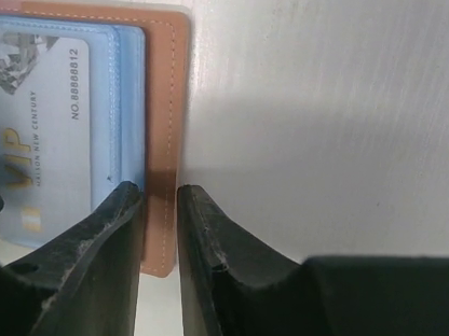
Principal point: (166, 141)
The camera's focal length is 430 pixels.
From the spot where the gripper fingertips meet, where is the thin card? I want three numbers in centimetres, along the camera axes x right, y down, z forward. (-4.9, -4.0, 0.2)
